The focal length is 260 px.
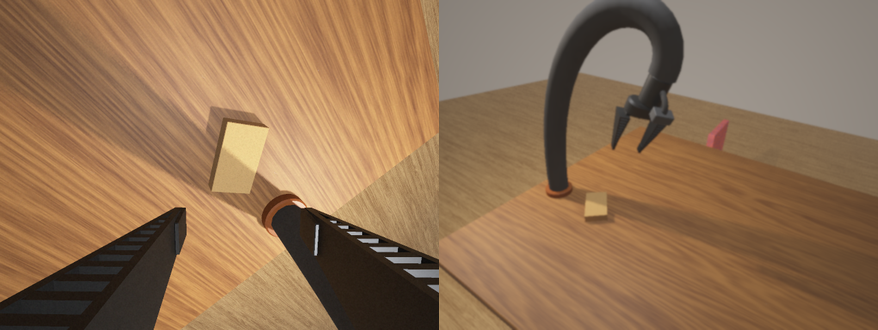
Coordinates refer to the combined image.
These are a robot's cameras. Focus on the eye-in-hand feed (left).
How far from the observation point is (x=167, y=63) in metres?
0.337

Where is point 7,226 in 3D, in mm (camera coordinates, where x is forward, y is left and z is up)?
(376, 312, -90)

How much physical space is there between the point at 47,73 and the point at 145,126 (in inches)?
5.06

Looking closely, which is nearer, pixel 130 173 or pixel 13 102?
pixel 13 102

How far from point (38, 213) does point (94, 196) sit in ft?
0.271

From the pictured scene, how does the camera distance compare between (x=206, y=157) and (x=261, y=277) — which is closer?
(x=206, y=157)

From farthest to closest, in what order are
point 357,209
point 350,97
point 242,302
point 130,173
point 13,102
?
point 242,302, point 357,209, point 350,97, point 130,173, point 13,102

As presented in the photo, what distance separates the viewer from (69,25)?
29.4cm

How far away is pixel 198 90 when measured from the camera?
36.2cm

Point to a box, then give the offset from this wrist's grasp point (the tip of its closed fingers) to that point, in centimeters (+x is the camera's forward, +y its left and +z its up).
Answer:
[237, 156], offset (24.1, -1.4, 4.8)

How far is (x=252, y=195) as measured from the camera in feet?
1.531

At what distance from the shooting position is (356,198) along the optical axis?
1918 mm

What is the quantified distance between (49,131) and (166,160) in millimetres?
156

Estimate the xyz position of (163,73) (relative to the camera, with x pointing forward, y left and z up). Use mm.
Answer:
(341, 76, 122)

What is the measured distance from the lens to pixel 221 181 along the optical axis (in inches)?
16.08

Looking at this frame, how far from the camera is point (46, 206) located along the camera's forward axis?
14.85 inches

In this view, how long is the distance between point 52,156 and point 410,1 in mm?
570

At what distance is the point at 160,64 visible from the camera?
335mm
